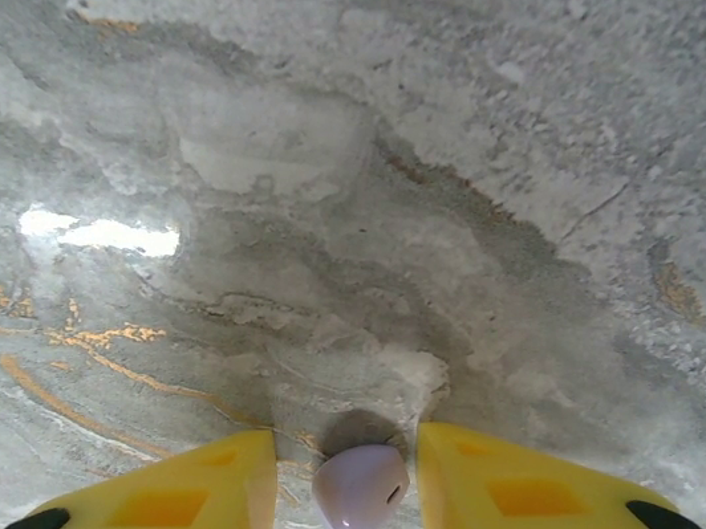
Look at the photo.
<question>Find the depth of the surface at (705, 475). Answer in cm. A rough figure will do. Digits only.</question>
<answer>10</answer>
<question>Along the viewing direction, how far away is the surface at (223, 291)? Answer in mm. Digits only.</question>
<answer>78</answer>
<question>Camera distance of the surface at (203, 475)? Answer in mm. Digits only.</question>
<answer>73</answer>
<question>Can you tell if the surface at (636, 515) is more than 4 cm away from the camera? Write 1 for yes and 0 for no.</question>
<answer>1</answer>
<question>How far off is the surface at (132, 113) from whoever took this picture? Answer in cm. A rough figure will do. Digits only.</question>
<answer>6</answer>
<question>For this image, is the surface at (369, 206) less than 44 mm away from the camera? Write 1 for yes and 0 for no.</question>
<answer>0</answer>
